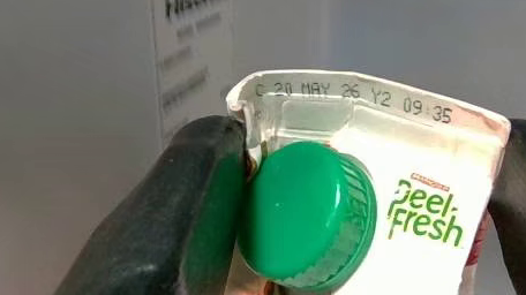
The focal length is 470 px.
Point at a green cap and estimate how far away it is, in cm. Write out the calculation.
Position in the image: (305, 235)
Endpoints: (282, 285), (336, 151)
Size in the image = √((336 - 282)² + (285 - 151)²) = 144 px
Physical size ≈ 2.5 cm
Distance = focal length · physical size / size in the image = 470 · 2.5 / 144 = 8.2 cm
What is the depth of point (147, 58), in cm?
11.0
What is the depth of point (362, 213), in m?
0.084
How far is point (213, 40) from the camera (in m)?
0.139
